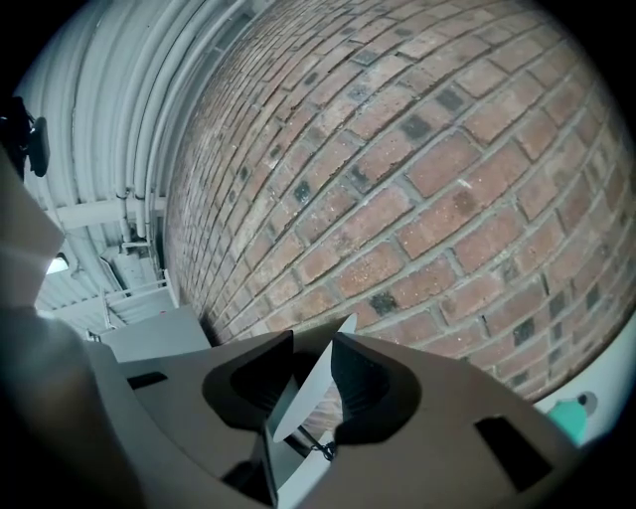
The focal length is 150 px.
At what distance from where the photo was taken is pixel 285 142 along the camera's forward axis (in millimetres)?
255

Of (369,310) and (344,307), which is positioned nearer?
(369,310)

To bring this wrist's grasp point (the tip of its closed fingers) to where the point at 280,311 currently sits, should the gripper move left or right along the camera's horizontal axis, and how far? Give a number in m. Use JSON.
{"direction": "left", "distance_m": 0.086}

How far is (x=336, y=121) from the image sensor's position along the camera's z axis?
0.200 m

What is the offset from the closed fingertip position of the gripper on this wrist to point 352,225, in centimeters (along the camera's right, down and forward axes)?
(5.8, -10.1, 11.8)

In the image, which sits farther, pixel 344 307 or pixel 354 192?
pixel 344 307

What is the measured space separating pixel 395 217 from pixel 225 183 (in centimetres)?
46.0

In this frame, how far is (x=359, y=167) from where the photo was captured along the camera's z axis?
0.662 feet

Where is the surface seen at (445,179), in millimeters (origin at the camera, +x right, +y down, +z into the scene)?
(164, -100, 148)

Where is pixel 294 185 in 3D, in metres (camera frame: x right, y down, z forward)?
(-0.046, -0.133, 0.263)

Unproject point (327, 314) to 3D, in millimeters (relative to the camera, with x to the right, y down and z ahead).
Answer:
(16, 112, 278)

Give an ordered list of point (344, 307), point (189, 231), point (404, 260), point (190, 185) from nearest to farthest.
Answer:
point (404, 260)
point (344, 307)
point (190, 185)
point (189, 231)

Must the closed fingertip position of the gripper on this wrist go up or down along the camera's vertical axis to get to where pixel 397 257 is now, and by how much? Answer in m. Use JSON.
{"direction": "up", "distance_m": 0.051}

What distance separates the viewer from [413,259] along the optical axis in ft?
0.619

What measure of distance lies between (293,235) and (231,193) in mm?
257

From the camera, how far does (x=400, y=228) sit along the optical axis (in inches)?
7.51

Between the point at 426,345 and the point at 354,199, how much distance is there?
10.30 inches

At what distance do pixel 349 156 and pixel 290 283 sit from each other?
0.260 metres

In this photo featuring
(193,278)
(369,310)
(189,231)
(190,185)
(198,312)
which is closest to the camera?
(369,310)

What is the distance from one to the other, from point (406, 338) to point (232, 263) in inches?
18.75

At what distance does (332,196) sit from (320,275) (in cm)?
13.9

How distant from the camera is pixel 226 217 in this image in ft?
1.313

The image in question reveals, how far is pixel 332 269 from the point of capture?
0.841ft

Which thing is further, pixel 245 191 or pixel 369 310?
pixel 245 191

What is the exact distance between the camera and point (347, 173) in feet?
0.698

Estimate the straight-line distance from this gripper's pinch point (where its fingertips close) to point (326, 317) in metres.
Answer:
0.188

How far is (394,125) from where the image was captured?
0.162 metres
